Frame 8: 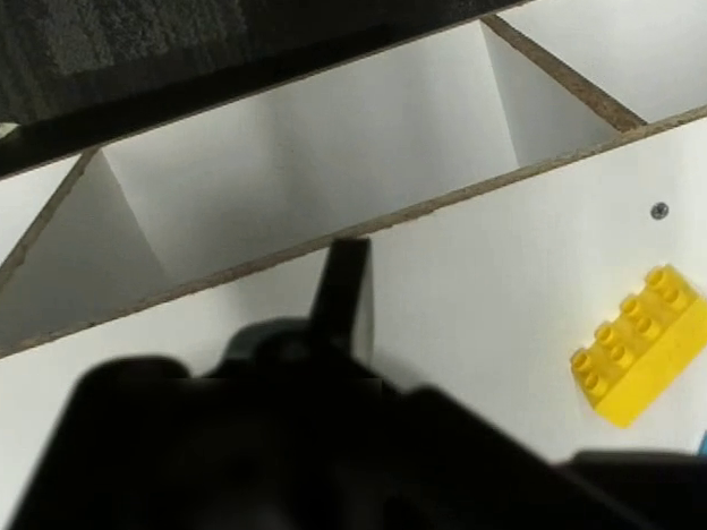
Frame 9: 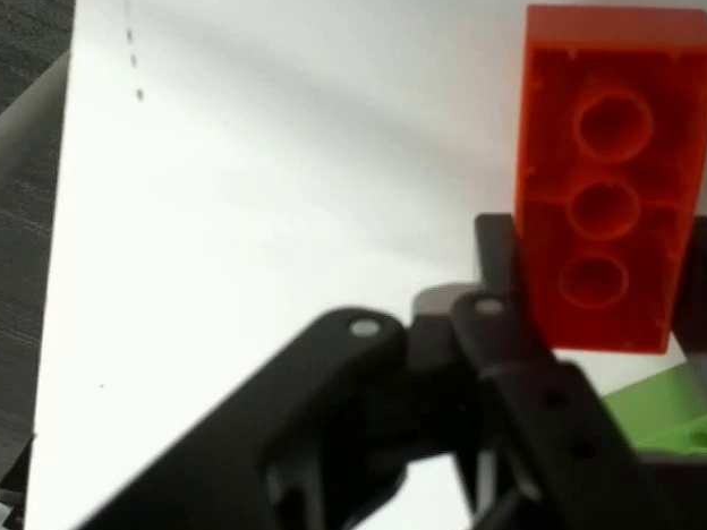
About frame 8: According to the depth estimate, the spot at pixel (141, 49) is 118.4 cm from the camera.
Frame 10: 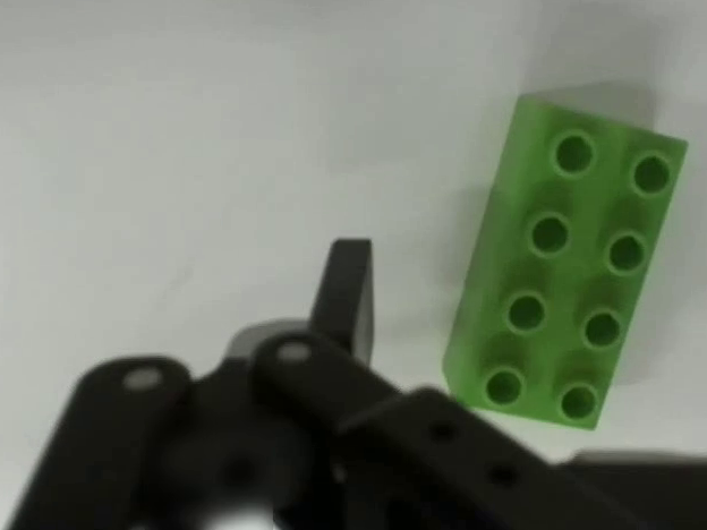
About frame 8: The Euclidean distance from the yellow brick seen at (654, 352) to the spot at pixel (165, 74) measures 96.6 cm.
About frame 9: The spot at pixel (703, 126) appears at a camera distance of 13.4 cm.
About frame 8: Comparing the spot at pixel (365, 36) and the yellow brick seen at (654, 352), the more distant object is the spot at pixel (365, 36).
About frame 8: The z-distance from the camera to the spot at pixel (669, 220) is 38.1 cm.
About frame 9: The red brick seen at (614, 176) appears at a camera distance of 14.1 cm.
